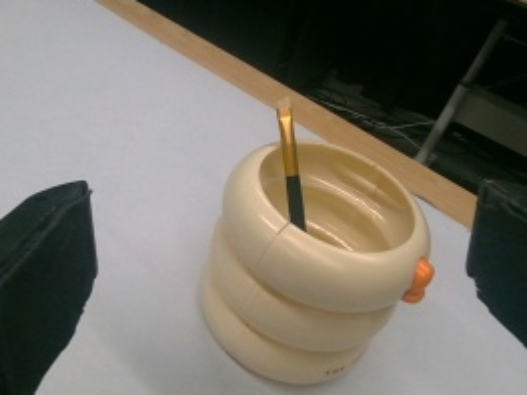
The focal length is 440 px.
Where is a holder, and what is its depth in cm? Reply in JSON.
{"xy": [313, 279], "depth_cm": 18.0}
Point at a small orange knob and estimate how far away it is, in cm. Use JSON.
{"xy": [417, 279], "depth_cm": 19.0}
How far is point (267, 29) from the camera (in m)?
1.564
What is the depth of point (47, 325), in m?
0.073
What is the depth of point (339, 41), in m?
2.021
